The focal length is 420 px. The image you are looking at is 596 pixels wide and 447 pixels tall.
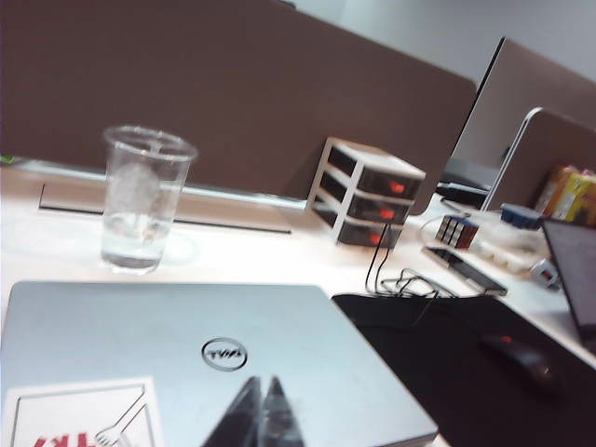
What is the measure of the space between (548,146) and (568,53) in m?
1.670

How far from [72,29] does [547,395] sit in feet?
2.497

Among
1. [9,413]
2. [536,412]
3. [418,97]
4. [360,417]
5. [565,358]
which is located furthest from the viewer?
[418,97]

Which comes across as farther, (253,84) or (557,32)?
(557,32)

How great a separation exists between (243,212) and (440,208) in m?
0.765

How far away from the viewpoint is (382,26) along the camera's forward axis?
140.55 inches

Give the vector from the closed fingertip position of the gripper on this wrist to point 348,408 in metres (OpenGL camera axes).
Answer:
(0.045, -0.116, -0.260)

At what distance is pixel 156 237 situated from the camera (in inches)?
18.63

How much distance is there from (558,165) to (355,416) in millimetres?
1052

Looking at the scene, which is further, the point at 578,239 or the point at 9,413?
the point at 578,239

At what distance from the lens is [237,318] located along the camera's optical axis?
0.422m

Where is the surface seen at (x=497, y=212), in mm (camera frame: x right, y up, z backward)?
(488, 30, -1079)

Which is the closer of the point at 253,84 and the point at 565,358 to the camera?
the point at 565,358

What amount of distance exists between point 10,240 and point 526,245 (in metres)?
0.955

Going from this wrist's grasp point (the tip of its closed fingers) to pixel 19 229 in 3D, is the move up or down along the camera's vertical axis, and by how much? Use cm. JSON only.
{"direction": "up", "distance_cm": 3.2}

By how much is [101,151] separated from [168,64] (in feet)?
0.563

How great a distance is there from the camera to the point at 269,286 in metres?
0.500

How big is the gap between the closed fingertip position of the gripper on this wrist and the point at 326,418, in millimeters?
270

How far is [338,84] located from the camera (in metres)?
0.768

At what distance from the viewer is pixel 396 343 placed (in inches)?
19.65

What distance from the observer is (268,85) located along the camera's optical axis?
0.718m

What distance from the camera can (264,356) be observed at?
0.383 metres

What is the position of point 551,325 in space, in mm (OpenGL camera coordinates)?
(409, -168, -708)

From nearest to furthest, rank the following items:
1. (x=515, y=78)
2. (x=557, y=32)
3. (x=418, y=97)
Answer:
(x=418, y=97) < (x=515, y=78) < (x=557, y=32)

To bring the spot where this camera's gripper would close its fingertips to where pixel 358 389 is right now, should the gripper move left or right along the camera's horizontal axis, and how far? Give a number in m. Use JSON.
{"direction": "right", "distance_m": 0.056}

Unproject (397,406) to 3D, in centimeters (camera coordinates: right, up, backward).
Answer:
(8.1, -16.1, -37.7)

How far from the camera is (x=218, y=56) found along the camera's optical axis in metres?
0.666
